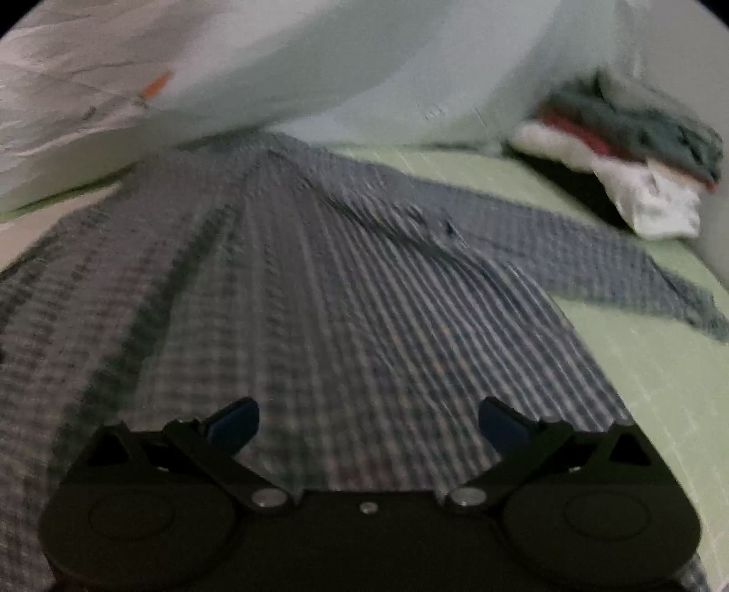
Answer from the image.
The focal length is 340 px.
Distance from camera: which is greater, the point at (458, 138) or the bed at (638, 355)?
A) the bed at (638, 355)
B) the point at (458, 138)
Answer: B
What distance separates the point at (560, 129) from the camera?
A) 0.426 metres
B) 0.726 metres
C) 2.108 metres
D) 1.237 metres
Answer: A
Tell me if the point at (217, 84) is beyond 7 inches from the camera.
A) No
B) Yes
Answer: B
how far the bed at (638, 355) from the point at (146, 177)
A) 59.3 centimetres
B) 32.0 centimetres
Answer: A
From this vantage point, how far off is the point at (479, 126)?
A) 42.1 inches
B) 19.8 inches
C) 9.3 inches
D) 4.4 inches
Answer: B
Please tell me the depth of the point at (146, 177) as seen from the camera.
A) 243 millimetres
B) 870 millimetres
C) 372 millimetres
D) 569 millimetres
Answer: C
